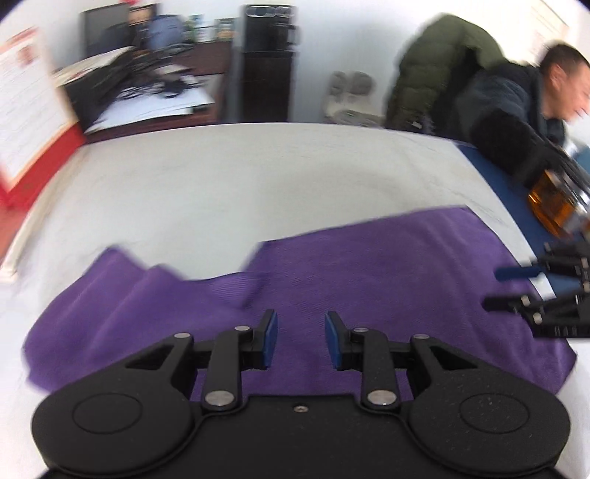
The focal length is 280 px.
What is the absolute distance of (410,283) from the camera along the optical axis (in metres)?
0.255

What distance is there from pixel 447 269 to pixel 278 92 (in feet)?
4.978

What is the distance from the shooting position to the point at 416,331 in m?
0.225

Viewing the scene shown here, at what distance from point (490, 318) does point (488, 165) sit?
0.386 metres

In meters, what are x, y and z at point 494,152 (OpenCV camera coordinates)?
(0.415, -0.220, 0.454)

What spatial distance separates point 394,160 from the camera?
39.8 cm

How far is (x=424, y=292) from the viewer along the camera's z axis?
0.251m

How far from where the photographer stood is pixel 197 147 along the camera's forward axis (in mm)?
367

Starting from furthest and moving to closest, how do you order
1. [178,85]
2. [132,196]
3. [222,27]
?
[222,27], [178,85], [132,196]

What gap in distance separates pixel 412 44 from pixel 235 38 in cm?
100.7

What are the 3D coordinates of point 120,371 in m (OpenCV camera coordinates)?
(-0.053, 0.034, 0.061)

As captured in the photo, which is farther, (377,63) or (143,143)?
(377,63)

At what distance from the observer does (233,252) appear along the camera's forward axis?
10.29 inches

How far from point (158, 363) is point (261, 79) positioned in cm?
161.6

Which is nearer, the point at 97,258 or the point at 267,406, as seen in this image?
the point at 267,406

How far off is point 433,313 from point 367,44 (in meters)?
1.878

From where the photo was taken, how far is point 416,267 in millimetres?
268

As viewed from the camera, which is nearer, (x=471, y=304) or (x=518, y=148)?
(x=471, y=304)

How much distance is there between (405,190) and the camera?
352 mm

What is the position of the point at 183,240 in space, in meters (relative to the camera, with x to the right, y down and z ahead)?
(-0.122, -0.014, 0.264)

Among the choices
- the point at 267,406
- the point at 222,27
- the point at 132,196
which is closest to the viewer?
the point at 267,406

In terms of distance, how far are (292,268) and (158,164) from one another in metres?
0.257

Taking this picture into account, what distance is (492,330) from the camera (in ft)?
0.753
